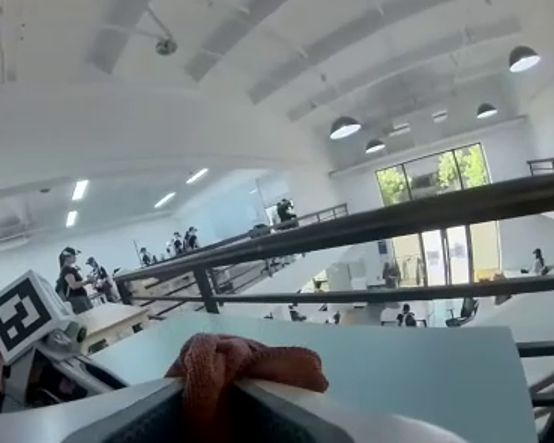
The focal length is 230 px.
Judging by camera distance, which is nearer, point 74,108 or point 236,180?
point 74,108

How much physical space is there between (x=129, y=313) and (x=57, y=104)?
8.214ft

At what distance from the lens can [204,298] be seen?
106.2cm

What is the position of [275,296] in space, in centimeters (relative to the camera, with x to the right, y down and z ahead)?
(0.2, 28.4, 84.4)

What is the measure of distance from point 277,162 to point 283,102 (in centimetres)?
138.6

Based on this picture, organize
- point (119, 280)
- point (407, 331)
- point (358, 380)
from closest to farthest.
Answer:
point (358, 380), point (407, 331), point (119, 280)

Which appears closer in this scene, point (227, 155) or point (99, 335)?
point (99, 335)

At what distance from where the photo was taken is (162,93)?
2.935 metres

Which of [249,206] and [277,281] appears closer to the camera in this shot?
[277,281]

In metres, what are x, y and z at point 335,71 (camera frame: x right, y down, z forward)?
(1.271, -2.983, 4.400)

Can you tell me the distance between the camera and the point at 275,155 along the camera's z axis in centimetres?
499.2

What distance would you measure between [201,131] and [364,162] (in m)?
5.440

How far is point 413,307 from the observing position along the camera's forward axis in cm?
549.8

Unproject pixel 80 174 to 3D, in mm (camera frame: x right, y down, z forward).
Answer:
(-2001, -601, 1834)

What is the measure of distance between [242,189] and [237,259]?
549.6 cm

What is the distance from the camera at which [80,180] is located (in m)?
1.898

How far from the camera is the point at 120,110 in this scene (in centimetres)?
235.7

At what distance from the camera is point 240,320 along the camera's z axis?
769 millimetres

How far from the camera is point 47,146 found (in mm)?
1576

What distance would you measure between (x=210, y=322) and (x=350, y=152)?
24.440 ft

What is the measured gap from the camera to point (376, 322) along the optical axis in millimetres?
5515

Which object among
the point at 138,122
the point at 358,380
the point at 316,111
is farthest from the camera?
the point at 316,111

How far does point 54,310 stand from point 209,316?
2.756 feet
